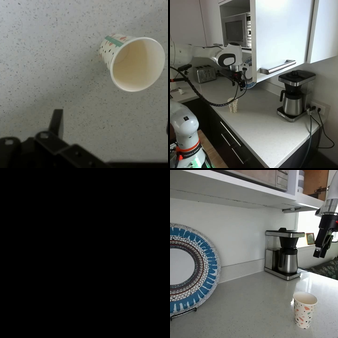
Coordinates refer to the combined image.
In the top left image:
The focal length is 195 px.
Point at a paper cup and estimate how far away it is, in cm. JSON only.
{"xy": [133, 64], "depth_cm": 37.4}
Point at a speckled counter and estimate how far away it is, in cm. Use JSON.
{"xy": [0, 66], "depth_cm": 36.9}
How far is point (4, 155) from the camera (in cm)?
9.6
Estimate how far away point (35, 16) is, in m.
0.341
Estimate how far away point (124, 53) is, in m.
0.396
